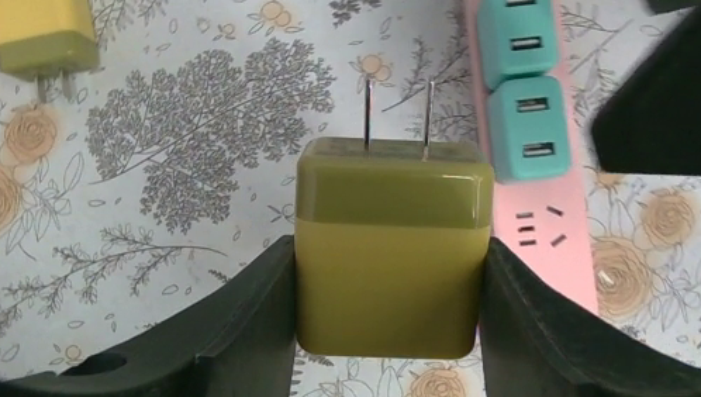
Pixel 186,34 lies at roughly 0.322 metres from the camera.
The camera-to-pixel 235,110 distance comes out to 0.319 metres.
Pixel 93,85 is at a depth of 0.326 metres.
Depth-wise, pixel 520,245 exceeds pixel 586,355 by 0.202 metres.
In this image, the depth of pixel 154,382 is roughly 0.064 metres.
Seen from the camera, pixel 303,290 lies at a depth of 0.129 metres.
